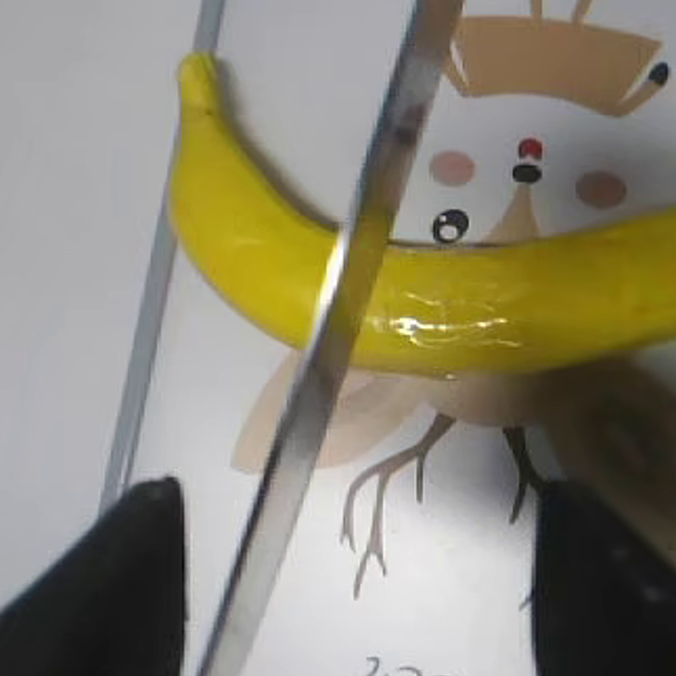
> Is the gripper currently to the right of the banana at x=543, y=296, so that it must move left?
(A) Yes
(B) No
(B)
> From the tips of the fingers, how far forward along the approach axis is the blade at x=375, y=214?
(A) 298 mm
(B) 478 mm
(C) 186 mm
(C)
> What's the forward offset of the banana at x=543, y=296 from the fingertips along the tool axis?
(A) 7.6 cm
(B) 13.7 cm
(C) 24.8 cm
(B)
